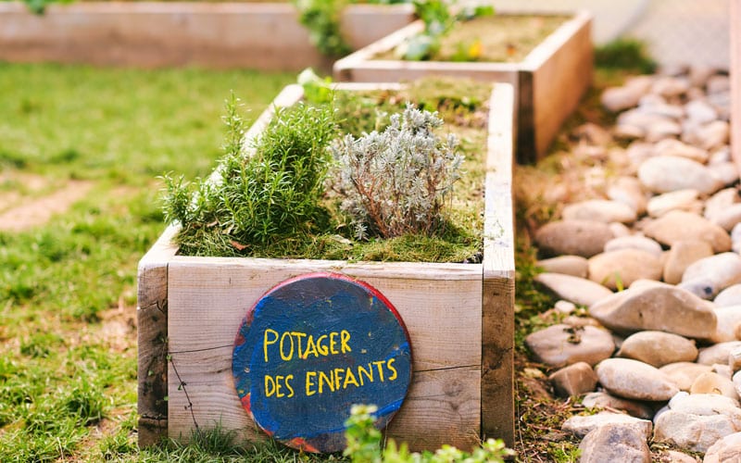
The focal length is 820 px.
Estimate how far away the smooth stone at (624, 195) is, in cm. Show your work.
Edge pixels: (608, 185), (646, 205)
Physical span ≈ 21.7 cm
Apparent span = √((646 − 608)² + (205 − 185)²) = 43 px
Depth = focal length × physical span ÷ apparent span = 820 × 21.7 ÷ 43 = 413.8 cm
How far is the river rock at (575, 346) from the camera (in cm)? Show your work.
Edge pixels: (528, 349), (614, 342)
Physical span ≈ 30.3 cm
Apparent span = √((614 − 528)² + (349 − 342)²) = 86 px
Depth = focal length × physical span ÷ apparent span = 820 × 30.3 ÷ 86 = 288.9 cm
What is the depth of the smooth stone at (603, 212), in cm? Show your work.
Edge pixels: (563, 209), (636, 215)
Physical span ≈ 35.6 cm
Apparent span = √((636 − 563)² + (215 − 209)²) = 73 px
Depth = focal length × physical span ÷ apparent span = 820 × 35.6 ÷ 73 = 399.9 cm
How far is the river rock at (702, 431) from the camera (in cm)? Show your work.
Edge pixels: (654, 424), (740, 431)
Physical span ≈ 24.4 cm
Apparent span = √((740 − 654)² + (431 − 424)²) = 86 px
Depth = focal length × physical span ÷ apparent span = 820 × 24.4 ÷ 86 = 232.7 cm
